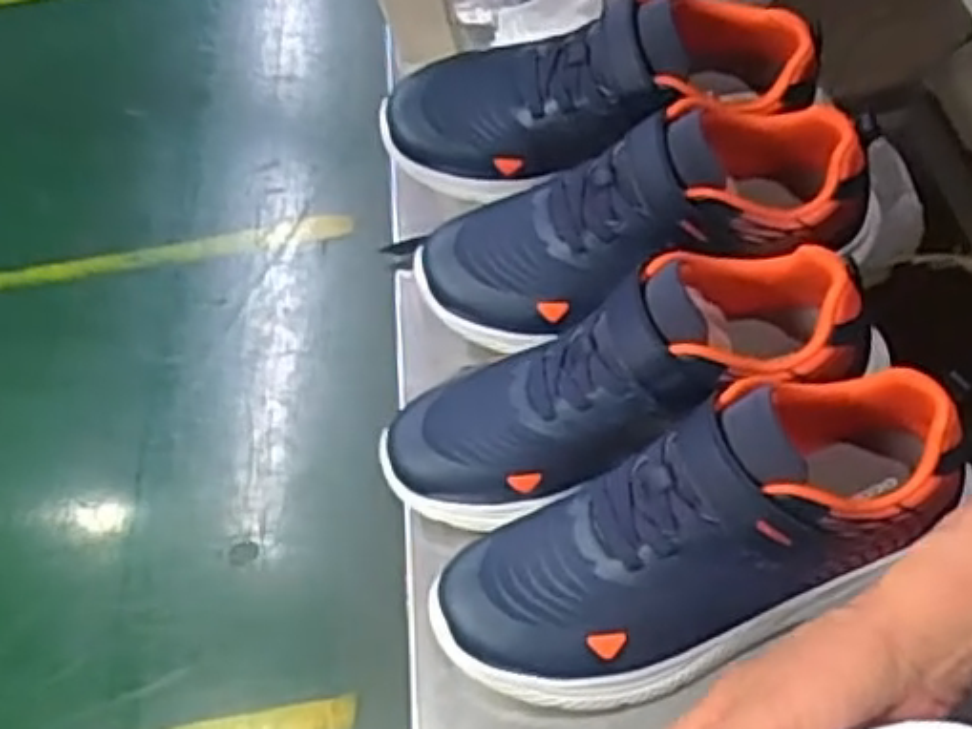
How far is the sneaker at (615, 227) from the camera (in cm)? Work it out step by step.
Edges: (417, 283), (866, 152)
Actual size parallel to the image plane ≈ 26.5 cm
Size in pixels = √((866 − 417)² + (283 − 152)²) = 468 px
Focal length ≈ 1160 px
Depth = focal length × actual size ÷ size in pixels = 1160 × 26.5 ÷ 468 = 65.7 cm
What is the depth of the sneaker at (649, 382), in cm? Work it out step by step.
Edges: (384, 473), (855, 278)
Actual size parallel to the image plane ≈ 26.7 cm
Size in pixels = √((855 − 384)² + (473 − 278)²) = 510 px
Depth = focal length × actual size ÷ size in pixels = 1160 × 26.7 ÷ 510 = 60.7 cm
